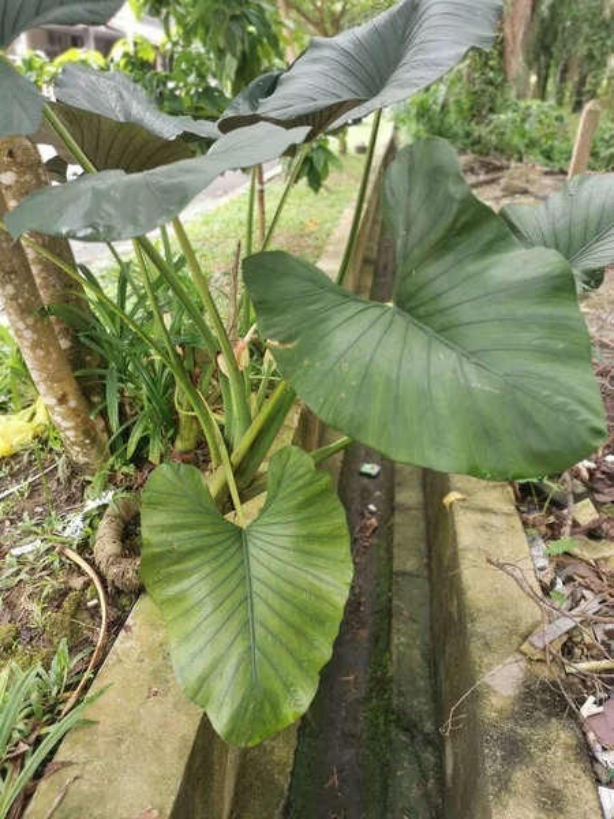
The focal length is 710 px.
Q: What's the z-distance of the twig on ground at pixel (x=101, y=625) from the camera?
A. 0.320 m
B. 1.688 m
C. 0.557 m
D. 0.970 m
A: D
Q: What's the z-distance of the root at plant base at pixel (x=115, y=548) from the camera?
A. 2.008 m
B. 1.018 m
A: B
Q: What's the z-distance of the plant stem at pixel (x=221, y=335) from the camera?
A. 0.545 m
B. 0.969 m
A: B
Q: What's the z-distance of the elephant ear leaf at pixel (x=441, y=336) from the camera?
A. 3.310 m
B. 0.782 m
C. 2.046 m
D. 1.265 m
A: B
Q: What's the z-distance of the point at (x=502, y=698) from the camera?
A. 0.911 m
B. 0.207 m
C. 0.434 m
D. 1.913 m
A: A
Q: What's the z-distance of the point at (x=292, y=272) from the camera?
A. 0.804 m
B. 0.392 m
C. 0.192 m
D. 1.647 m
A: A
